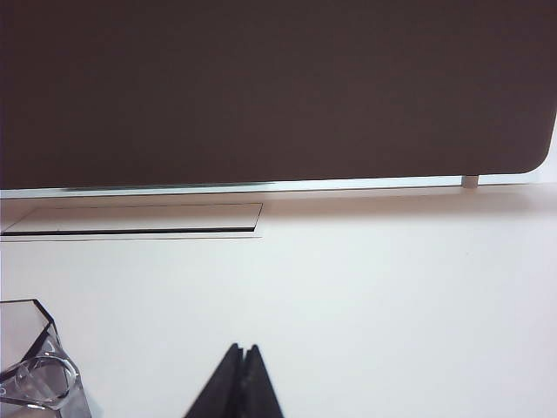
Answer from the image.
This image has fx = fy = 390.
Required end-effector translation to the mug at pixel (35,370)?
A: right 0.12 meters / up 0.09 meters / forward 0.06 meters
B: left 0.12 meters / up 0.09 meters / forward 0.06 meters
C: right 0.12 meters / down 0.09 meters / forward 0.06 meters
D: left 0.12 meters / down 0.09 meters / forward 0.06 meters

D: left 0.12 meters / down 0.09 meters / forward 0.06 meters

